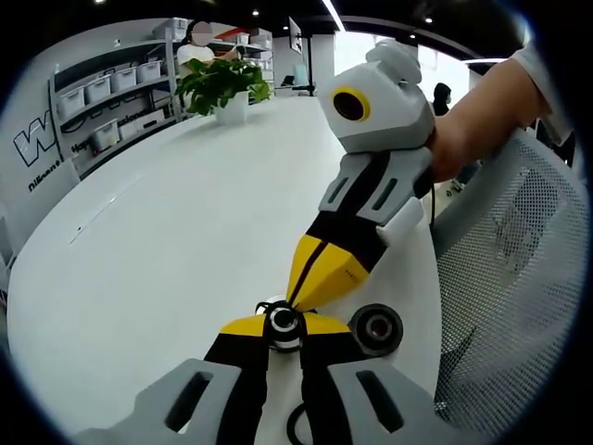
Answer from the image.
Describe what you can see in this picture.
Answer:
A grey, black and yellow gripper held by a person reaches in from the right to a small round part held between my own yellow-tipped jaws, above a long white table with a plant and storage shelves in the background.
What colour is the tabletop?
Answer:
White
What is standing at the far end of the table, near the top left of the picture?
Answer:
A leafy green potted plant
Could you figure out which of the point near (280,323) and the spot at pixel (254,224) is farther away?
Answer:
The spot at pixel (254,224) is deeper.
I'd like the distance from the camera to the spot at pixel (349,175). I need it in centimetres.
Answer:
It's roughly 14.4 centimetres from the lens.
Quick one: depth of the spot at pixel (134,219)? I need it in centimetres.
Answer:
The spot at pixel (134,219) sits about 24.2 centimetres away.
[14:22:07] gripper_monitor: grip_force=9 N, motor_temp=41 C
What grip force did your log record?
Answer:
The log recorded a grip force of 9 N.
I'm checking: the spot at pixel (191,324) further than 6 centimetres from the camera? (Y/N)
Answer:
Y
